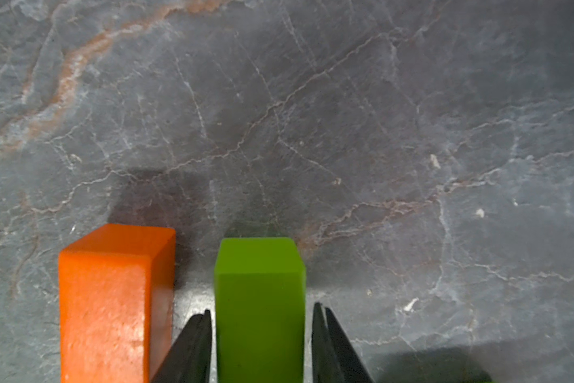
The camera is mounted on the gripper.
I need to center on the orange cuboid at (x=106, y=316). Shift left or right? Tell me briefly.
Left, that's it.
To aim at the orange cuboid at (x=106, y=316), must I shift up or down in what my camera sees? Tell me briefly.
Camera frame says up.
